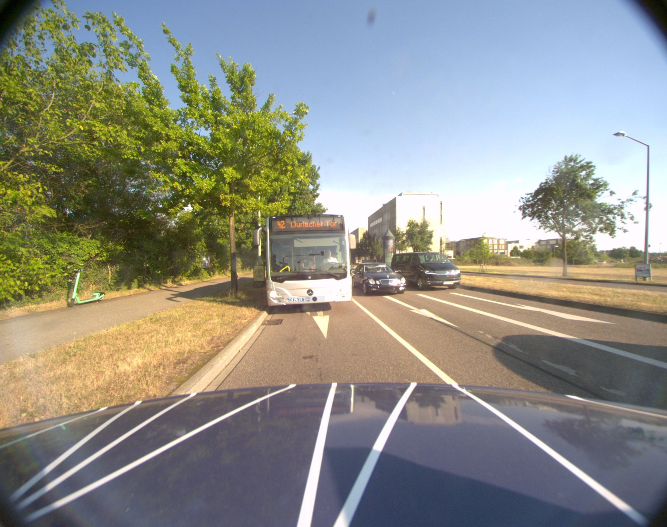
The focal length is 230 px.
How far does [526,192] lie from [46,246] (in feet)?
115

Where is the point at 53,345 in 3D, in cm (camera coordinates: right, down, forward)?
(-527, 148, 438)

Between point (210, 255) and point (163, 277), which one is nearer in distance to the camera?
point (163, 277)

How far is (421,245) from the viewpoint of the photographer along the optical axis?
153 ft

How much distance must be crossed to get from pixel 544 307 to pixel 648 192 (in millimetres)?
18666

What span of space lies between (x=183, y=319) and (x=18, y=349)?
2.63m

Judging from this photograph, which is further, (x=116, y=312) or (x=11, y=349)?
(x=116, y=312)

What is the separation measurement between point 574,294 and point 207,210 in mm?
14624

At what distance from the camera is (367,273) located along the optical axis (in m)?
11.4

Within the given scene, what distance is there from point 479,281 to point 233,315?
43.6ft

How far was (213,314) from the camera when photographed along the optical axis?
6.87m

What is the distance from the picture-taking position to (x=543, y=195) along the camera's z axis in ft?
70.1

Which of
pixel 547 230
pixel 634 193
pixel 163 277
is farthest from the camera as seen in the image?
pixel 547 230

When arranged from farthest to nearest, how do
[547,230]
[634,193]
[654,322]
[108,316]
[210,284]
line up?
[547,230], [634,193], [210,284], [108,316], [654,322]

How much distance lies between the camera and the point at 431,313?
22.7 feet

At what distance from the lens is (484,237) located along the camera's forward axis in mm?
31261

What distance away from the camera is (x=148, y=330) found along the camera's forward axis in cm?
526

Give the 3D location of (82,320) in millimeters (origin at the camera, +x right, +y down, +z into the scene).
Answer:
(-6594, 1421, 6134)

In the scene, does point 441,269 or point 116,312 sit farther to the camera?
point 441,269

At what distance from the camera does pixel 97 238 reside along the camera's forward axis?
9.00 metres

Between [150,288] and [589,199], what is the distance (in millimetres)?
32706

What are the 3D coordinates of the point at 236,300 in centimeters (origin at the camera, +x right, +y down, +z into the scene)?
(-362, 128, 860)

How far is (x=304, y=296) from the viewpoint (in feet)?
22.5
